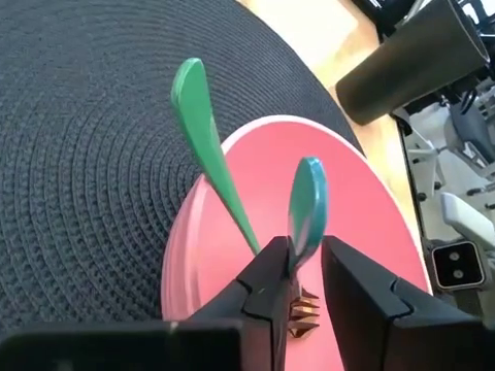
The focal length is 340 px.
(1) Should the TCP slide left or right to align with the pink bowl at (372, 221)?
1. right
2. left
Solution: 1
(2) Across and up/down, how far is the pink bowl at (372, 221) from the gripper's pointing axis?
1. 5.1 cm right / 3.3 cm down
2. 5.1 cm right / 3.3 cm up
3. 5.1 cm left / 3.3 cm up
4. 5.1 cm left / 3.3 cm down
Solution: 1
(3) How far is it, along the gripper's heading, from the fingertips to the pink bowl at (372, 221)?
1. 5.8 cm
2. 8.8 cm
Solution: 2
